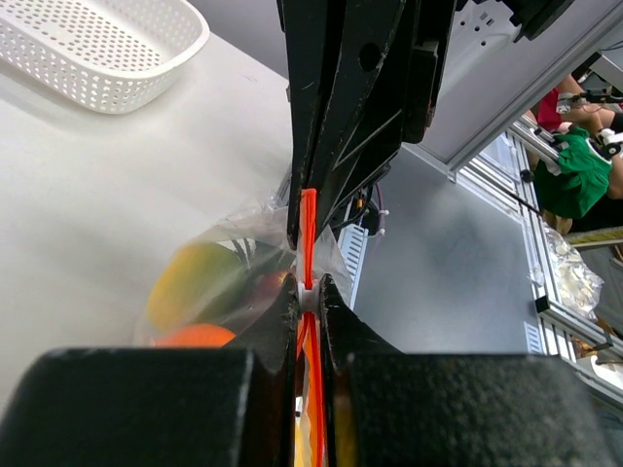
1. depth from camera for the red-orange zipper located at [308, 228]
14.7 cm.
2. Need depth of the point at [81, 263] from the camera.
36.8 cm.
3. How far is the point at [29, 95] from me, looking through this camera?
43.7 cm.
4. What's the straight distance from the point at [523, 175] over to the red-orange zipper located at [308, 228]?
107.4 cm.
